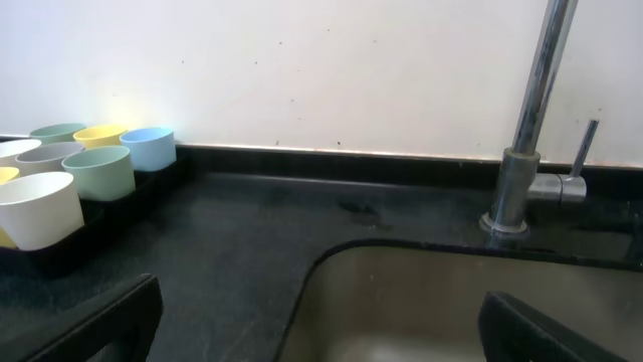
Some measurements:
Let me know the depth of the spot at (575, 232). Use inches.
About 15.3 inches.

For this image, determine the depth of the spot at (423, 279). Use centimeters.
Its depth is about 39.9 centimeters.

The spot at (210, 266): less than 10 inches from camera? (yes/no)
No.

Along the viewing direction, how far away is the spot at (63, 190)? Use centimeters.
Roughly 34.4 centimeters.

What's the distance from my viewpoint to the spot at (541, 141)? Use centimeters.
About 45.6 centimeters.

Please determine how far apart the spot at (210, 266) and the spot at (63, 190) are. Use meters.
Looks like 0.173 meters.

